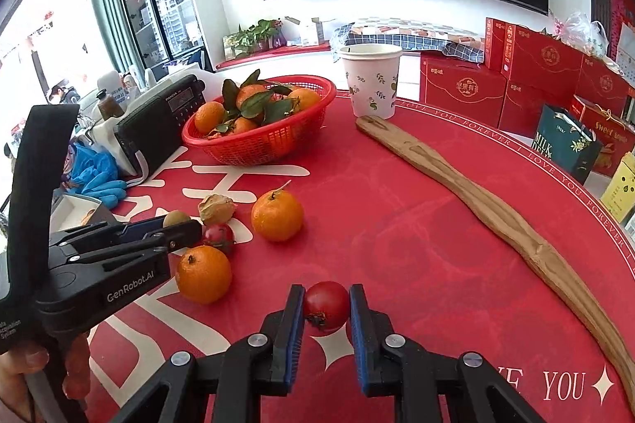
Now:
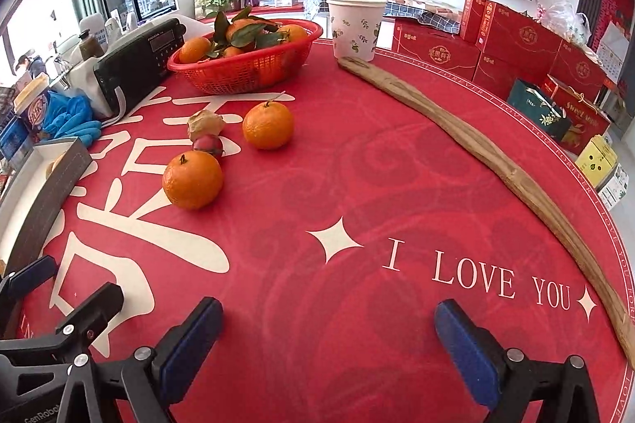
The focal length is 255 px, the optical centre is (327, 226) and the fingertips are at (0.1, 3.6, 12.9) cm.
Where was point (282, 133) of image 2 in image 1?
[289, 227]
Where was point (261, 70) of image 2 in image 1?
[272, 144]
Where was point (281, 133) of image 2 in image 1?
[288, 227]
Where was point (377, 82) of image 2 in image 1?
[395, 148]
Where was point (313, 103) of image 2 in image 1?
[327, 180]
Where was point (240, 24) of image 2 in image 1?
[248, 92]
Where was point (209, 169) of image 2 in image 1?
[216, 269]
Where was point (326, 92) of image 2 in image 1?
[341, 164]
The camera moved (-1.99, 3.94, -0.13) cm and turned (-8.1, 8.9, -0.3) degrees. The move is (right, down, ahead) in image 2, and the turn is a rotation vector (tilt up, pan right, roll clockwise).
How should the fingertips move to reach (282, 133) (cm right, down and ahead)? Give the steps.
Same point in image 1: (289, 227)
Lens distortion: too large to triangulate
Estimated depth ≈ 15.8 cm
Right of the camera ≈ -3.0 cm
Down from the camera ≈ -6.1 cm
From the fingertips = (right, down, depth) - fingertips = (-3.0, -6.1, 15.8) - (0.1, 3.6, 12.9) = (-3.1, -9.7, 2.9) cm
If I closed now, would that point be between the fingertips? no
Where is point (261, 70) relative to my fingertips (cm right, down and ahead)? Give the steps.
Same point in image 1: (272, 144)
Lens distortion: too large to triangulate
Estimated depth ≈ 19.3 cm
Right of the camera ≈ -6.0 cm
Down from the camera ≈ -14.1 cm
From the fingertips = (right, down, depth) - fingertips = (-6.0, -14.1, 19.3) - (0.1, 3.6, 12.9) = (-6.1, -17.7, 6.4) cm
If I closed now, would that point be between the fingertips? no
